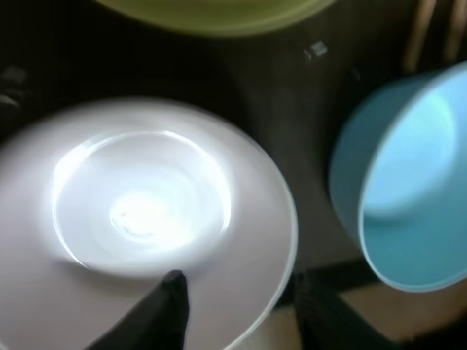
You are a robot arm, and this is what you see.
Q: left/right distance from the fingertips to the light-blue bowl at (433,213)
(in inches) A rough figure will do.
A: 5 in right
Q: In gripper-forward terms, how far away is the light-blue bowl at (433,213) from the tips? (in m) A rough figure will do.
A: ~0.10 m
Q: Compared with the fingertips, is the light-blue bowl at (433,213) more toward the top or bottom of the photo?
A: top
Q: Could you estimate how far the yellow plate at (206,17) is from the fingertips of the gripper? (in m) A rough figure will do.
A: ~0.11 m
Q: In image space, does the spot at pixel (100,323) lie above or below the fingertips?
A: below
